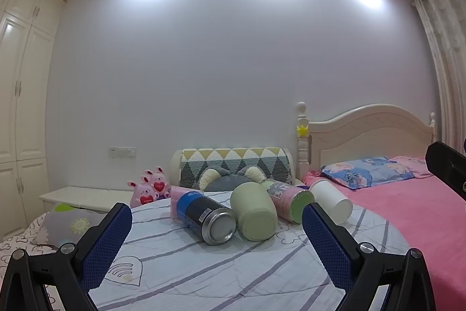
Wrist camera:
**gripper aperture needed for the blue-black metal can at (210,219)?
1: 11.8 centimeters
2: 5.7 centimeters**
2

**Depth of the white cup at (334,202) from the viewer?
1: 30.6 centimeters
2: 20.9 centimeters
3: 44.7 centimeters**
1

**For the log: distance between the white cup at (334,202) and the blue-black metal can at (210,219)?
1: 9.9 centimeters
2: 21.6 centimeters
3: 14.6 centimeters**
2

